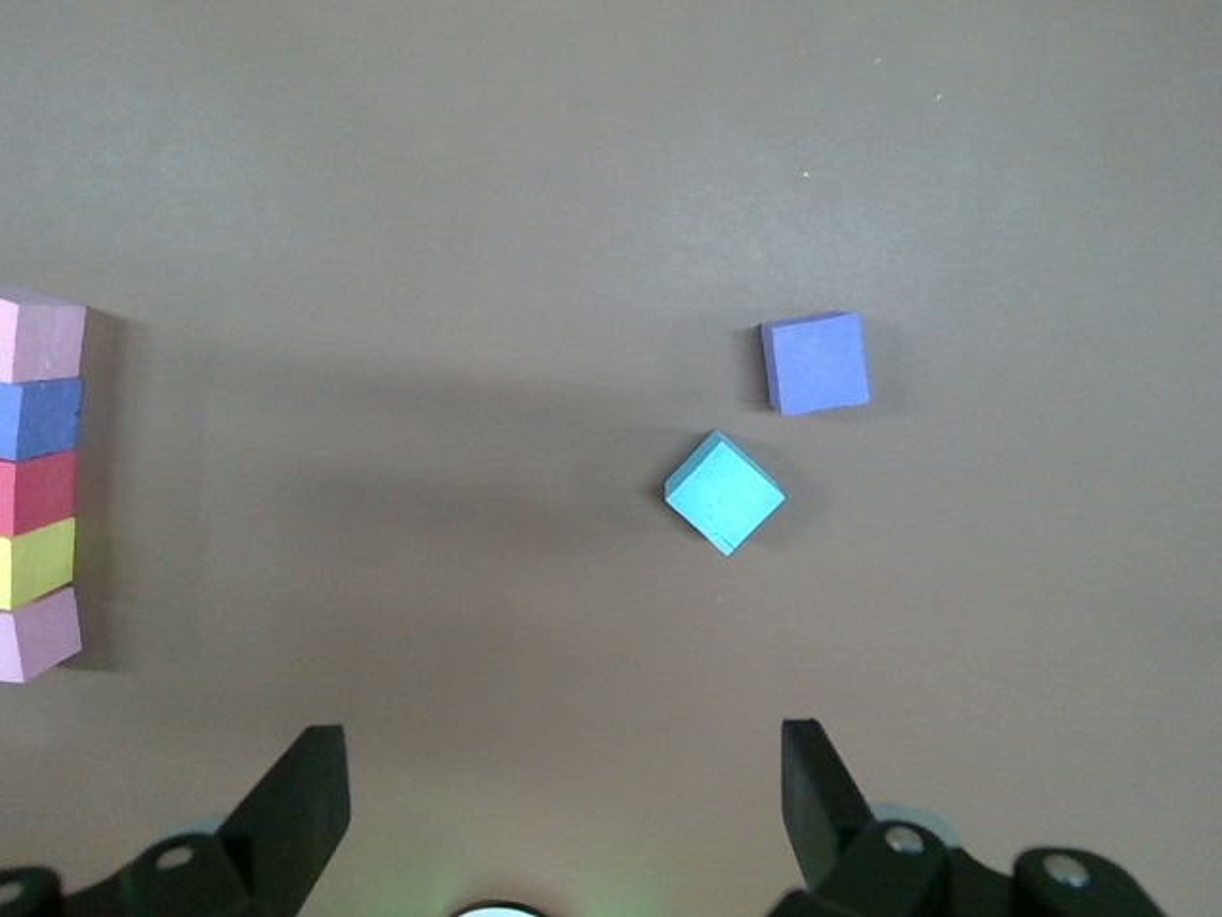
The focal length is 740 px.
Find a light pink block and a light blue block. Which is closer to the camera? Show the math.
Light pink block: pixel (41, 631), depth ≈ 59.7 cm
Light blue block: pixel (718, 488), depth ≈ 51.9 cm
Comparison: 51.9 < 59.7
Closer to the camera: light blue block
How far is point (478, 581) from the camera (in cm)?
60.3
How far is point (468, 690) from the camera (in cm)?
62.1
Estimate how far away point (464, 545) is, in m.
0.598
